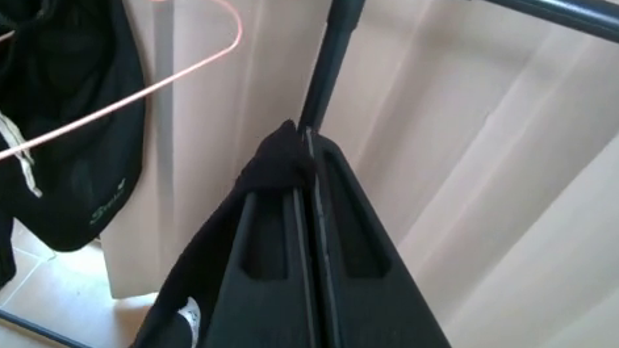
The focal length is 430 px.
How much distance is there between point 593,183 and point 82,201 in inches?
30.70

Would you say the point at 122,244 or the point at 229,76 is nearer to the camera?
the point at 229,76

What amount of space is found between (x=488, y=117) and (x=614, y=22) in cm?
39.2

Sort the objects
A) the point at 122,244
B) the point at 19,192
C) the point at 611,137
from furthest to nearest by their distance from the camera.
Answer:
the point at 122,244 > the point at 611,137 > the point at 19,192

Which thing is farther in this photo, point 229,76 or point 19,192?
point 229,76

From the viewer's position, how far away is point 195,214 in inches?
36.02

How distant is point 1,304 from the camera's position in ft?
3.527

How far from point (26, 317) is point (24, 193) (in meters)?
0.795

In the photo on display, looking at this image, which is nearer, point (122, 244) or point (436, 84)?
point (436, 84)

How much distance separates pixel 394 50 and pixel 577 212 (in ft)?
1.418

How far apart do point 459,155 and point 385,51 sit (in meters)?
0.217

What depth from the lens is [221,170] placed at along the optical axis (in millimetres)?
803

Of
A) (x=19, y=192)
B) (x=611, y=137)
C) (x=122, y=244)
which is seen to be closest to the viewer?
(x=19, y=192)

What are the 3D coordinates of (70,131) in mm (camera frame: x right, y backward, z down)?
(-320, -532, -56)

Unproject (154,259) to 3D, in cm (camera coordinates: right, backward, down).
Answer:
(-40.4, -106.4, 22.0)

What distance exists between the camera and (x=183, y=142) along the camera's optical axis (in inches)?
30.41

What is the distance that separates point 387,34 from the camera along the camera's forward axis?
0.559m

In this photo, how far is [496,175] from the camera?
0.706 metres

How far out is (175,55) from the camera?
0.631 metres

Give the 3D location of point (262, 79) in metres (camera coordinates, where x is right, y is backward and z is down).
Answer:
(-0.074, -0.630, -0.142)

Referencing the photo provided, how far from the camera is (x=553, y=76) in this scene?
22.62 inches

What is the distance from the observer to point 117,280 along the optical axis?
1.105 meters

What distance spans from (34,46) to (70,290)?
943mm
